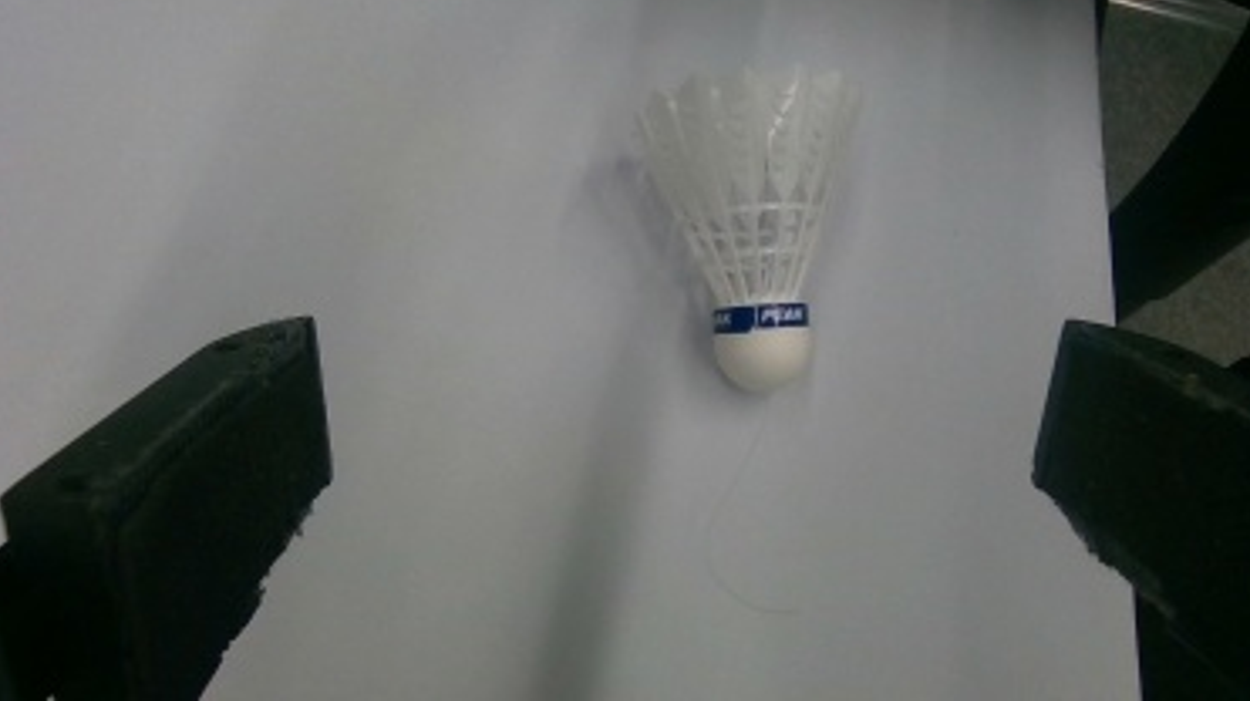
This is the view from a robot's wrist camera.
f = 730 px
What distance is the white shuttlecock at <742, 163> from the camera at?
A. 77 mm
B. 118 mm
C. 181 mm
C
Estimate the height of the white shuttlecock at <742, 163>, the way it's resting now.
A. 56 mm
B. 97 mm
A
